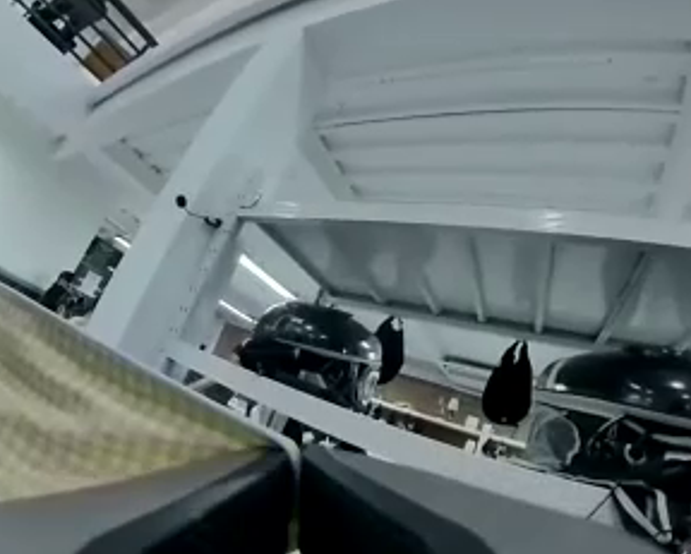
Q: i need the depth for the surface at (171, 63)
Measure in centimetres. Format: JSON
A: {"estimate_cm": 192}
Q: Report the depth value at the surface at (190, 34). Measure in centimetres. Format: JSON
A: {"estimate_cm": 169}
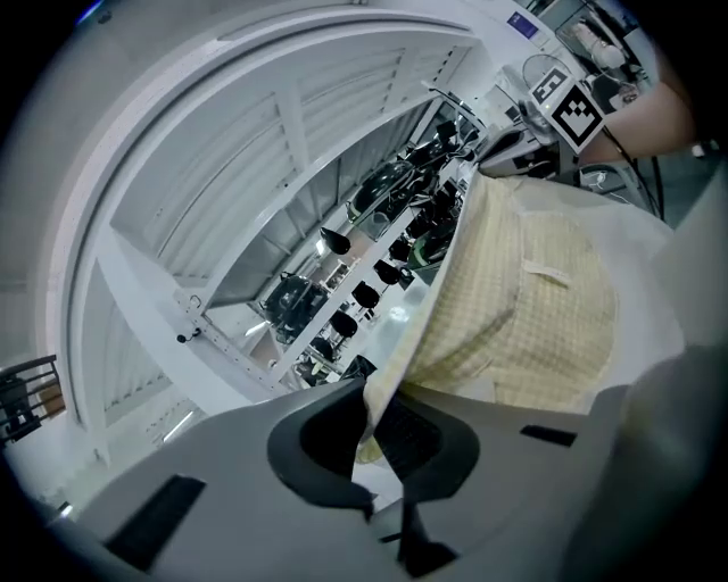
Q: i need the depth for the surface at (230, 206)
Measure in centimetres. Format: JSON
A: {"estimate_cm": 145}
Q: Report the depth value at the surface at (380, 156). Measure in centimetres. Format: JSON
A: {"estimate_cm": 112}
